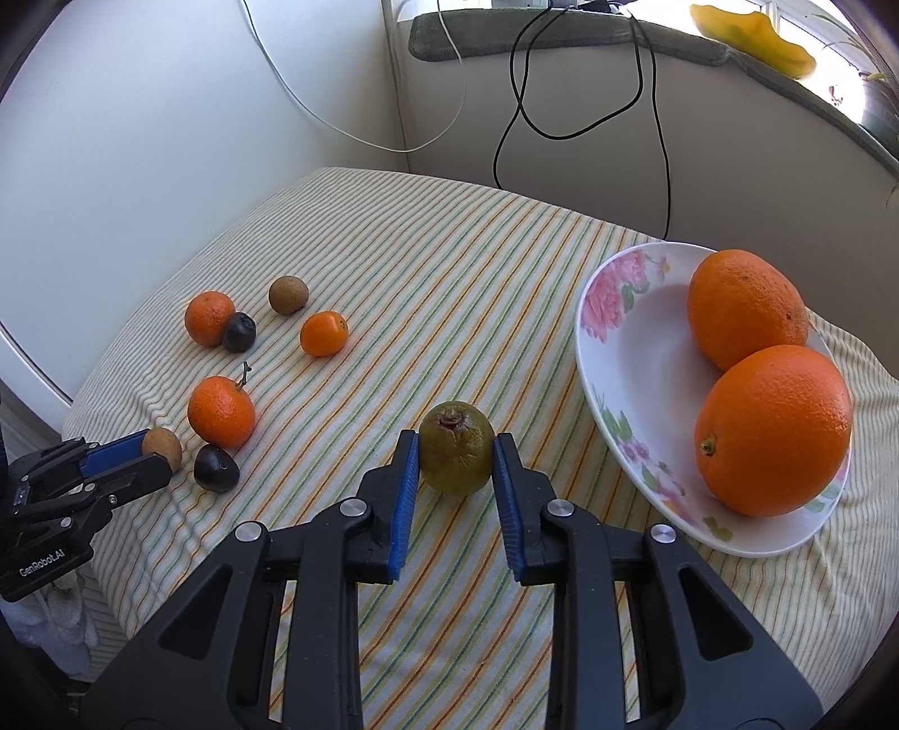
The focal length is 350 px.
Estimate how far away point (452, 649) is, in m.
0.091
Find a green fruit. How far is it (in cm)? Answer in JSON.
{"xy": [457, 434], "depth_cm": 11.0}
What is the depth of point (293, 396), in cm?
16.7
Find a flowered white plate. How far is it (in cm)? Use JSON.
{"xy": [647, 381], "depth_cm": 14.6}
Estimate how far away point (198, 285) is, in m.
0.253
